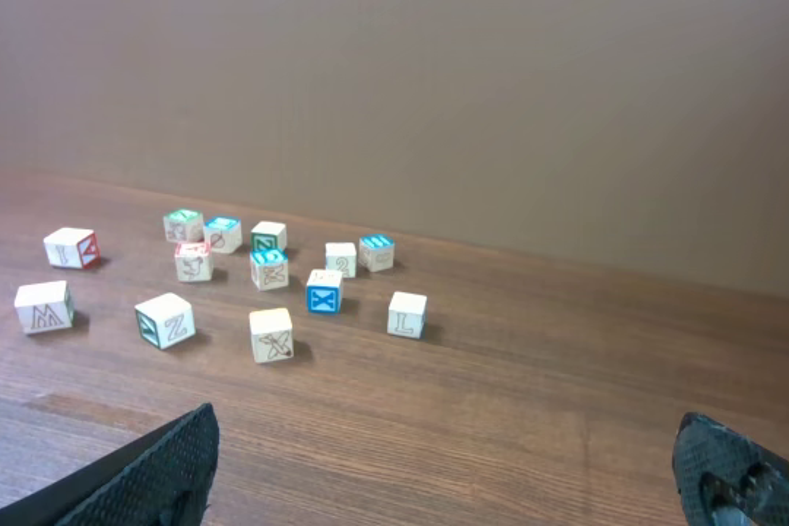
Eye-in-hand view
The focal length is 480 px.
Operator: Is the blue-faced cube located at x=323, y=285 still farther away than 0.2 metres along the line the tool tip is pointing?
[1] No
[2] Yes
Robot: 2
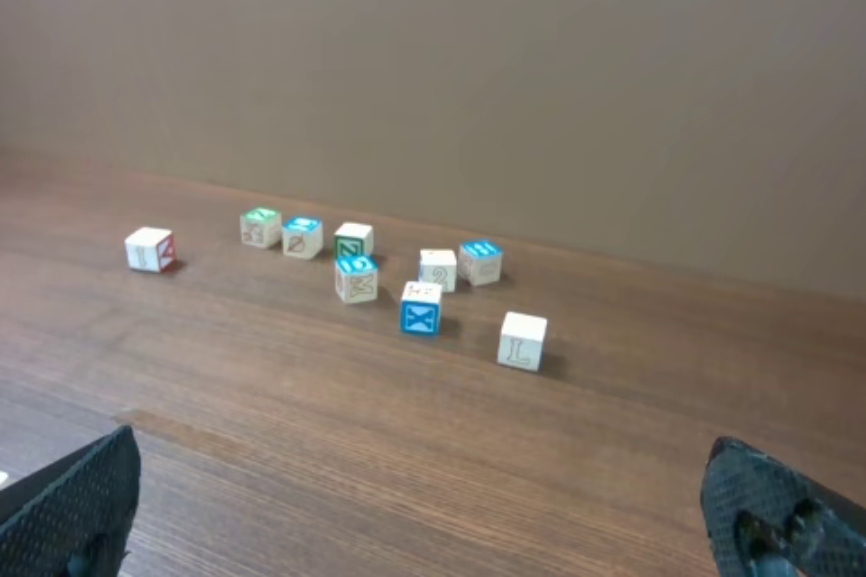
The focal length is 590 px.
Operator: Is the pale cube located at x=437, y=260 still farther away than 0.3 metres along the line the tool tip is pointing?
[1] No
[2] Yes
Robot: 2
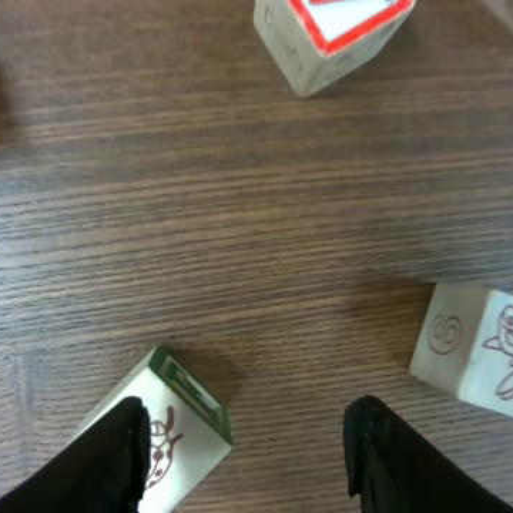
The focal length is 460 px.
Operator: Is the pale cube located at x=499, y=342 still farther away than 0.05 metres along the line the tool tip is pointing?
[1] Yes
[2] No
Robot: 2
